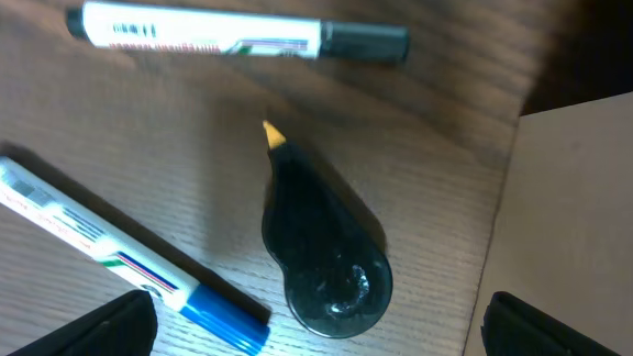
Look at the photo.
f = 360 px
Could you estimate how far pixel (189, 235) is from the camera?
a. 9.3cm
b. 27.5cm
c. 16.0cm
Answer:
c
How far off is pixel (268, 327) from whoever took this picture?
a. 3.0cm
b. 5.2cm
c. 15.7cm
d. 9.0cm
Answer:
c
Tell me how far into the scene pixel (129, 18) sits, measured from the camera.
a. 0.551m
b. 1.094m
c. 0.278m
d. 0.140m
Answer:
d
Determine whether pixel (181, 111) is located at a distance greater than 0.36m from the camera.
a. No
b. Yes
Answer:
a
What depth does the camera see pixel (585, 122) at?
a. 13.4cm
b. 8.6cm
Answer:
a
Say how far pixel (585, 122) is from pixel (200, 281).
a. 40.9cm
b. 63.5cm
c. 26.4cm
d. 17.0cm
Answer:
d
